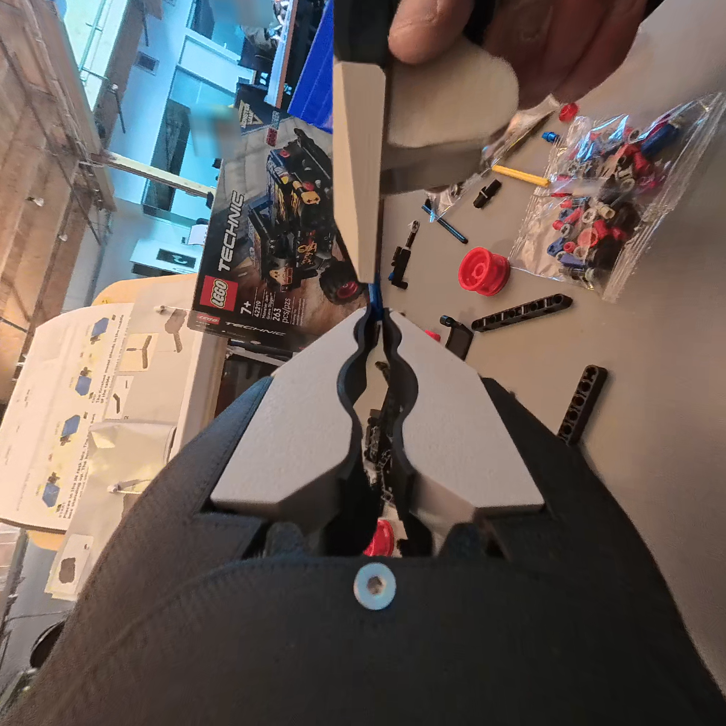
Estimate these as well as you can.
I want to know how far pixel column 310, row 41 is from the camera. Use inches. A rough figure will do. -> About 87 in.
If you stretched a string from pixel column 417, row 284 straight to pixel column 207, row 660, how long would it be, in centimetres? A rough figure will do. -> About 32 cm, straight-line.
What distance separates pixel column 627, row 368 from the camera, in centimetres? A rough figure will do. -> Looks like 16 cm.
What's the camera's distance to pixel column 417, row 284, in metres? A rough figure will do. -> Approximately 0.34 m.
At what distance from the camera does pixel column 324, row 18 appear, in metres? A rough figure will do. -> Estimated at 0.49 m.
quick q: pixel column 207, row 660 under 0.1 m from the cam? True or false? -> True.
